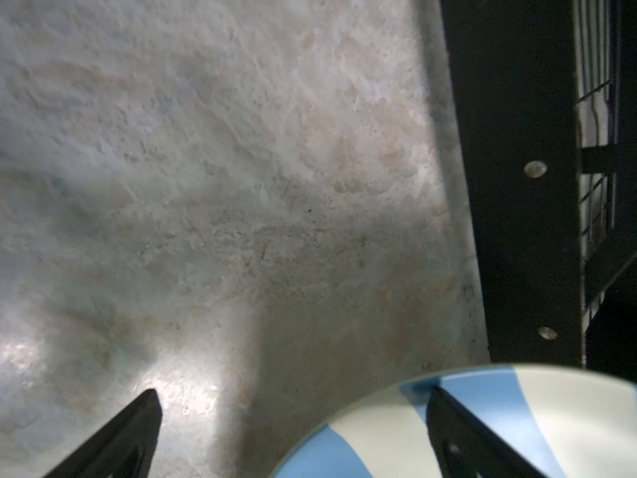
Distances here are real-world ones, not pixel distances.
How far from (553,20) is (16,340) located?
0.235 meters

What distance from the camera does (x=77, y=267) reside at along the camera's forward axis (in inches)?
3.44

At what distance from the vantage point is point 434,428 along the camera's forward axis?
0.089 metres

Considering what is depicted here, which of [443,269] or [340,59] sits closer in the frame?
[340,59]

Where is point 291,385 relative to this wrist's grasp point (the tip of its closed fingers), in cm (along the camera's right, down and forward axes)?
(-0.4, 2.2, 5.3)

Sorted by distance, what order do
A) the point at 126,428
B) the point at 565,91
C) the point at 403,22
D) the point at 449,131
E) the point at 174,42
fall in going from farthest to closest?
the point at 449,131 > the point at 403,22 > the point at 565,91 > the point at 174,42 > the point at 126,428

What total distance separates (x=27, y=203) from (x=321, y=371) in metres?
0.150

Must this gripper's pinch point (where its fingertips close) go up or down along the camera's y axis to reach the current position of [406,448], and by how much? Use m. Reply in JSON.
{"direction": "down", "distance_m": 0.022}

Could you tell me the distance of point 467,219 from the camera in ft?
0.746

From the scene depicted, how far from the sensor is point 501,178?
16.2cm

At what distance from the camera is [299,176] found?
137 millimetres

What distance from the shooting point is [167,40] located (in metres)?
0.099

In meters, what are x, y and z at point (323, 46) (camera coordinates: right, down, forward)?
(0.002, -0.091, 0.139)

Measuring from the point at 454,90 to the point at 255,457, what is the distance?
21.6cm

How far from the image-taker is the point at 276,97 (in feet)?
0.416

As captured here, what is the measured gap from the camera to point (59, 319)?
3.37 inches

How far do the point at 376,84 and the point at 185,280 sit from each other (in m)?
0.144

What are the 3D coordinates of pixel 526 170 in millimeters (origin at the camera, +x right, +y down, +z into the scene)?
(106, -33, 152)

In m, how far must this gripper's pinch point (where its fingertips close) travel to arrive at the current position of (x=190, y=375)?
0.051

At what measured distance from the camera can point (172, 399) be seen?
0.360 ft

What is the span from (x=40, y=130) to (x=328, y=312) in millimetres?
143

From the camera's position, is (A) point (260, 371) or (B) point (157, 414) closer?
(B) point (157, 414)

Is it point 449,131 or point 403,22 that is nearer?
point 403,22

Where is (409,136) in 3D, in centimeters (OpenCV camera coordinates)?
(5.7, -6.1, 18.1)

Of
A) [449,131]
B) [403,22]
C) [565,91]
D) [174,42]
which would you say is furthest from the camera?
[449,131]

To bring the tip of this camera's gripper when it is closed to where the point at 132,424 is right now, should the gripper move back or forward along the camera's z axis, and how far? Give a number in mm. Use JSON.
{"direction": "back", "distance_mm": 22}

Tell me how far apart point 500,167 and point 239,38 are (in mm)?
148
